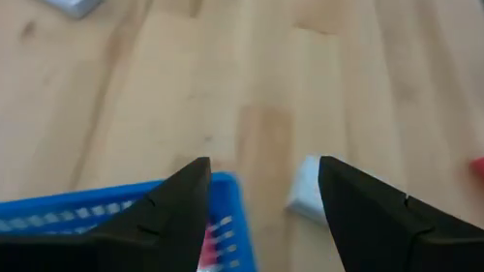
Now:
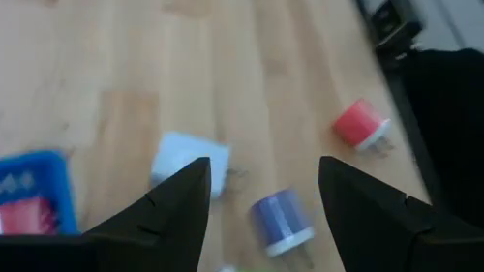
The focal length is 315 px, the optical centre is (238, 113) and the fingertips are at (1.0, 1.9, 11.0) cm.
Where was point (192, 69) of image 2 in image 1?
[322, 88]
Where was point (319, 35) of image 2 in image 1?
[452, 57]
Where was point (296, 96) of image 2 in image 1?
[429, 126]
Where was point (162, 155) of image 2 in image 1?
[305, 181]
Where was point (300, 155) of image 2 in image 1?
[435, 191]
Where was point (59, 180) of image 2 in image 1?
[234, 200]
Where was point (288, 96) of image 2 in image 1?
[421, 125]
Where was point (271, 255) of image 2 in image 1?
out of view
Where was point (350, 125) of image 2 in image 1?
out of view
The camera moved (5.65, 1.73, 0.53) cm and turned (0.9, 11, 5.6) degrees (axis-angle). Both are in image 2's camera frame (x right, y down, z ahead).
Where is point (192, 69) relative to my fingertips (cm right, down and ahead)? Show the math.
Match in image 1: (322, 88)
Lens distortion: small
Without the rotation = (322, 88) rotated by (-0.9, -11, -5.6) degrees = (257, 89)
Parallax in x = 257 - 192 = 65 px
Pixels from centre = 257 - 238 = 19 px
Depth = (focal length × move right - pixels from centre × move ahead) / parallax = (315 × 5.65 - 19 × 0.53) / 65 = (1779.75 - 10.07) / 65 = 1769.68 / 65 = 27.2 cm
Right of the camera = (x - centre x) × depth / focal length = (192 - 238) × 27.2 / 315 = -4.0 cm
Down from the camera = (y - centre y) × depth / focal length = (69 - 113) × 27.2 / 315 = -3.8 cm
From the fingertips = (right, down, depth) - fingertips = (-4.0, -3.8, 27.2) - (1.0, 1.9, 11.0) = (-5.0, -5.7, 16.2) cm
Between the fingers? no
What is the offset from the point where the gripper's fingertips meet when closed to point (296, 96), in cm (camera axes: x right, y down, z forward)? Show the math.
Match in image 1: (429, 126)
Lens distortion: small
Without the rotation = (429, 126) rotated by (-0.9, -11, -5.6) degrees = (355, 115)
Parallax in x = 355 - 296 = 59 px
Pixels from centre = 355 - 238 = 117 px
Depth = (focal length × move right - pixels from centre × move ahead) / parallax = (315 × 5.65 - 117 × 0.53) / 59 = (1779.75 - 62.01) / 59 = 1717.74 / 59 = 29.1 cm
Right of the camera = (x - centre x) × depth / focal length = (296 - 238) × 29.1 / 315 = 5.4 cm
Down from the camera = (y - centre y) × depth / focal length = (96 - 113) × 29.1 / 315 = -1.6 cm
From the fingertips = (right, down, depth) - fingertips = (5.4, -1.6, 29.1) - (1.0, 1.9, 11.0) = (4.4, -3.5, 18.1) cm
Between the fingers? no
